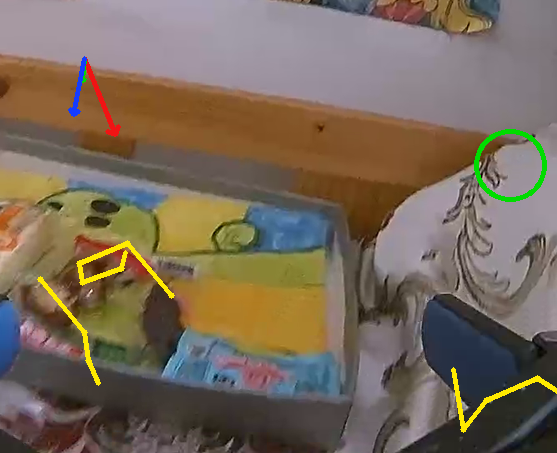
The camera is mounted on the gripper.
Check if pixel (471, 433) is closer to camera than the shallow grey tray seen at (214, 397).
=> Yep.
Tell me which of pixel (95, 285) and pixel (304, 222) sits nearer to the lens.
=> Pixel (95, 285).
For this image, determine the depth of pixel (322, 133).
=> ~51.4 cm.
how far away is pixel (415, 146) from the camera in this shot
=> ~51.6 cm.
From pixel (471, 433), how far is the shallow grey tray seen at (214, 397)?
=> ~22.9 cm.
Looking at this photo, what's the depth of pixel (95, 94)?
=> ~50.7 cm.
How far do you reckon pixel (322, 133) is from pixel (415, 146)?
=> ~8.0 cm.
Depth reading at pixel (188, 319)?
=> ~37.6 cm.
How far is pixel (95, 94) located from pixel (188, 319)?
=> ~23.6 cm.
